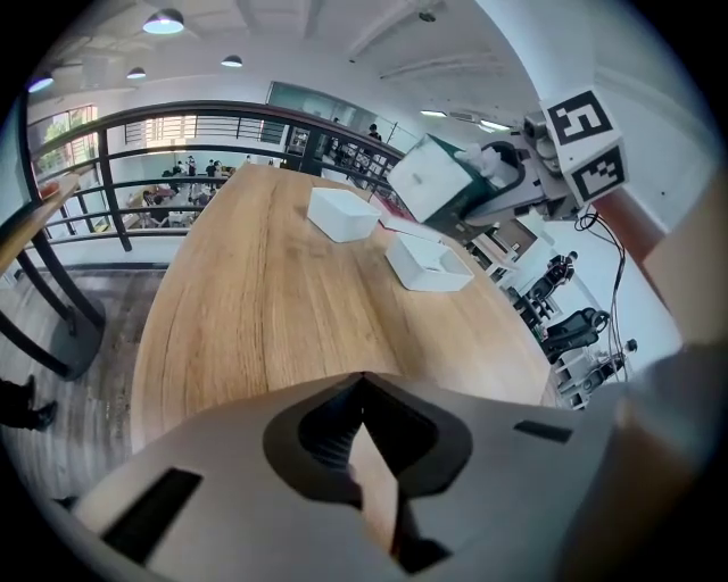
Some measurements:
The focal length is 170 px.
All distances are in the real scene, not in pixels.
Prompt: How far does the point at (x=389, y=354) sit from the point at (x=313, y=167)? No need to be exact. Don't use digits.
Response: one hundred one centimetres

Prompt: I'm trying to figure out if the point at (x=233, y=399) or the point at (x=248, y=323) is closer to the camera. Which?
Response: the point at (x=233, y=399)

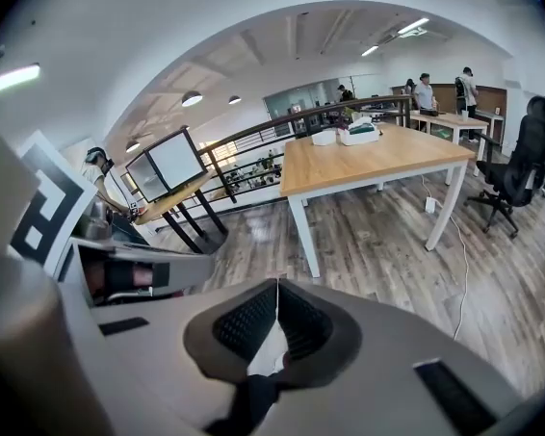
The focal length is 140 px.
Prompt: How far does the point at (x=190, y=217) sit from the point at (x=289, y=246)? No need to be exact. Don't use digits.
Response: one hundred thirty-one centimetres

